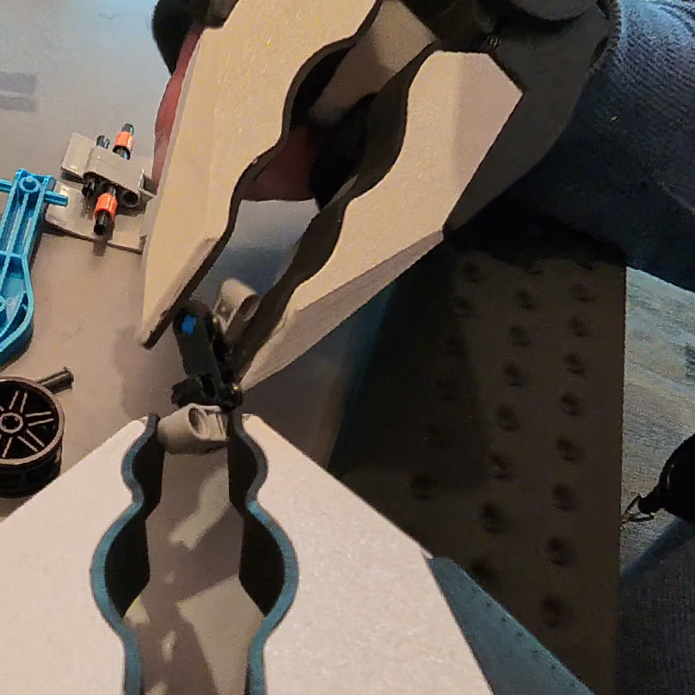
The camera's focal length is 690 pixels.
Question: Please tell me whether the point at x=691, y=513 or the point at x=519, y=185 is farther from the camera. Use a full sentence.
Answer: As for the point at x=691, y=513 and the point at x=519, y=185, the farther away is the point at x=519, y=185.

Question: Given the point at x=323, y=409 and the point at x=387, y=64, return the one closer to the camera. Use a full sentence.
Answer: In this photo, of the point at x=323, y=409 and the point at x=387, y=64, the one closer to the camera is the point at x=387, y=64.

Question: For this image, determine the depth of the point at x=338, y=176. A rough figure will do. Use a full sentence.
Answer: In camera coordinates, the point at x=338, y=176 has a depth of 21 centimetres.

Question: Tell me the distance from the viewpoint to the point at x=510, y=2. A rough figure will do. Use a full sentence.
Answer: In this image, the depth of the point at x=510, y=2 is roughly 19 centimetres.

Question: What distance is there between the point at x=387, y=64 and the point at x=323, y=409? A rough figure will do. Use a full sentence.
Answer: The Euclidean distance from the point at x=387, y=64 to the point at x=323, y=409 measures 11 centimetres.

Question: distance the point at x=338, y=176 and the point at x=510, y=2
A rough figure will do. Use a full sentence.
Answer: The direct distance between the point at x=338, y=176 and the point at x=510, y=2 works out to 5 centimetres.

